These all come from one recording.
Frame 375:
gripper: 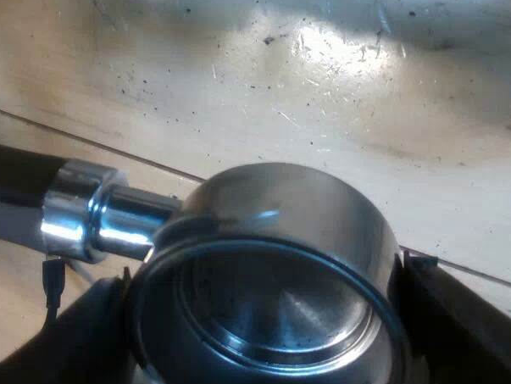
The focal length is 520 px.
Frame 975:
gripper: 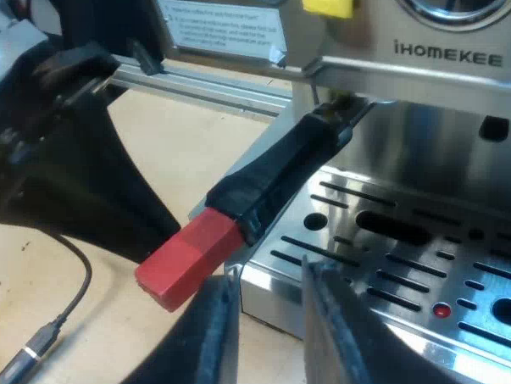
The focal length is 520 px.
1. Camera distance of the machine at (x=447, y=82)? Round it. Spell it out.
eighteen centimetres
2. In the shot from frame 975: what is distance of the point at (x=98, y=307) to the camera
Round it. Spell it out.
forty-seven centimetres
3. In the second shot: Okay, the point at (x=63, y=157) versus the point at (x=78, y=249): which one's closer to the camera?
the point at (x=63, y=157)
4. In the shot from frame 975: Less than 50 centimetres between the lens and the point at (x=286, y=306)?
yes
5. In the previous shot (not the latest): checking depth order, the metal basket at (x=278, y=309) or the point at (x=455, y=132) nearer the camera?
the metal basket at (x=278, y=309)
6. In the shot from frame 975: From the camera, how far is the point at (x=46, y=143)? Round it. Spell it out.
twenty-one centimetres
